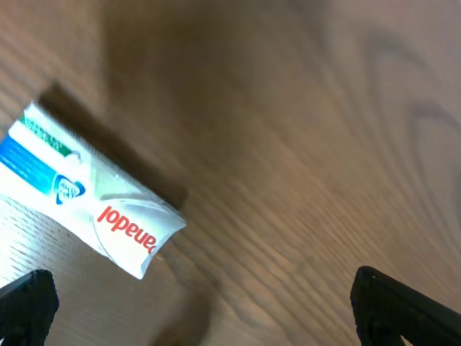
Query: How far in front of the end effector tip, along its axis, is the white Panadol packet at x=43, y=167, in mm?
Result: 81
Query: To center the white Panadol packet on the gripper's axis, what sideways and vertical motion is required, in mm?
Result: left: 82, then up: 1
